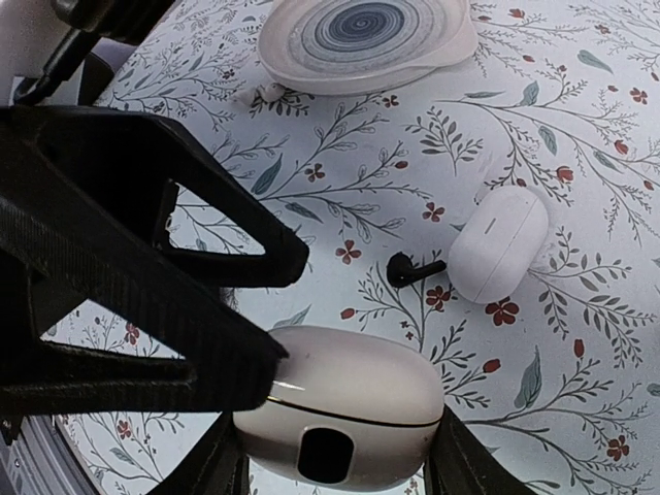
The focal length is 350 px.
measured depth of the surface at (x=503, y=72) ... 214 mm.
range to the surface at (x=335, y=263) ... 204 mm.
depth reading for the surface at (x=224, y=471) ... 71 mm.
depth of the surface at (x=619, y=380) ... 131 mm.
